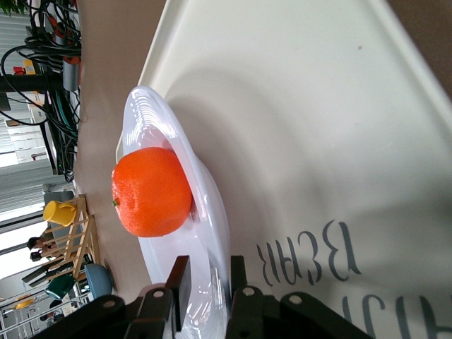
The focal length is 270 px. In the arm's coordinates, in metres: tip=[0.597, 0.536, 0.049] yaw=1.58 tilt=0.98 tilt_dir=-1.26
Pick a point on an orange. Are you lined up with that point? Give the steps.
Orange: pixel (151, 191)
Where the gripper would land, going straight down: (262, 244)
Error right in the picture: about -0.062 m
Error up in the picture: about 0.031 m
Picture right, in the arm's axes = (cos(yaw), sin(yaw)) = (cos(1.58), sin(1.58)) = (-0.009, 1.000)
Picture up, in the arm's axes = (-sin(yaw), cos(yaw)) = (-1.000, -0.009)
Move = error right * picture right + error up * picture up = -0.062 * (-0.009, 1.000) + 0.031 * (-1.000, -0.009) = (-0.030, -0.062) m
Target = tip + move = (0.597, 0.536) + (-0.030, -0.062) = (0.567, 0.474) m
Length of the move = sqrt((-0.030)^2 + (-0.062)^2) = 0.069 m
Lined up (within 0.02 m)? 0.069 >= 0.02, so no
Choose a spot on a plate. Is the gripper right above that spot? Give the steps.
Plate: pixel (151, 125)
Where the gripper would land, going straight down: (262, 244)
Error right in the picture: about -0.091 m
Error up in the picture: about 0.071 m
Picture right, in the arm's axes = (cos(yaw), sin(yaw)) = (cos(1.58), sin(1.58)) = (-0.009, 1.000)
Picture up, in the arm's axes = (-sin(yaw), cos(yaw)) = (-1.000, -0.009)
Move = error right * picture right + error up * picture up = -0.091 * (-0.009, 1.000) + 0.071 * (-1.000, -0.009) = (-0.070, -0.092) m
Target = tip + move = (0.597, 0.536) + (-0.070, -0.092) = (0.527, 0.444) m
Length of the move = sqrt((-0.070)^2 + (-0.092)^2) = 0.116 m
Lined up (within 0.02 m)? 0.116 >= 0.02, so no
